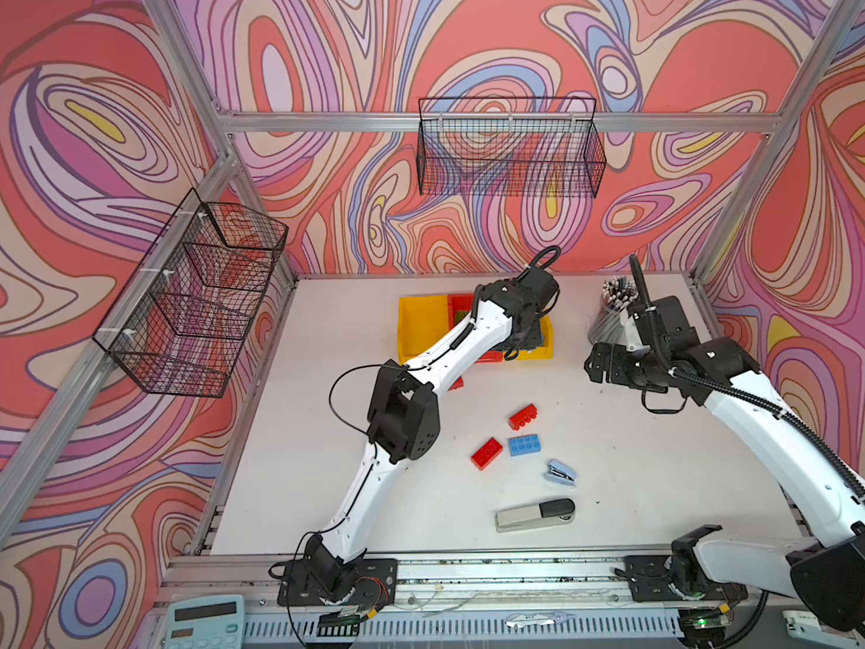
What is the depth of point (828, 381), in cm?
81.5
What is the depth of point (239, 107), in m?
0.914
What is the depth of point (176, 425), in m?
0.810
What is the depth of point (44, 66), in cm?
56.2
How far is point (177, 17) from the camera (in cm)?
78.3
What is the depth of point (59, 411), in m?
0.557
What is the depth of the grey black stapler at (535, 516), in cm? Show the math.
Actual size: about 15.7 cm
Endpoints: (493, 523), (577, 509)
Size in the image = sqrt((577 - 493)^2 + (523 - 509)^2) = 85 px
Focal length: about 430 px
Depth = focal length * actual size / size in the image = 430 * 15.7 / 85 = 79.4 cm
